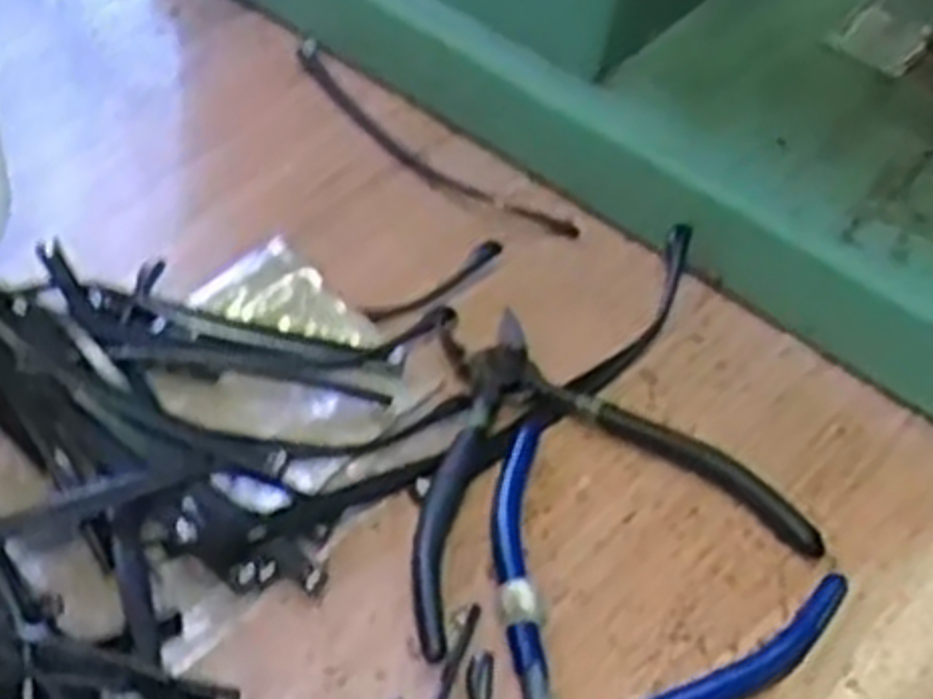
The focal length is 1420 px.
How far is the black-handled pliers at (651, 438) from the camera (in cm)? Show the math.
Opposite edges: (411, 554), (826, 552)
Physical span across the line of sight ~ 12.6 cm
Span in pixels = sqrt((826 - 411)**2 + (554 - 552)**2) = 415 px
Distance = focal length * physical span / span in pixels = 1420 * 12.6 / 415 = 43.1 cm
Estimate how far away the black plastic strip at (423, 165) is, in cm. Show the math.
Opposite edges: (295, 50), (574, 240)
Physical span across the line of sight ~ 12.8 cm
Span in pixels = sqrt((574 - 295)**2 + (240 - 50)**2) = 338 px
Distance = focal length * physical span / span in pixels = 1420 * 12.8 / 338 = 53.8 cm
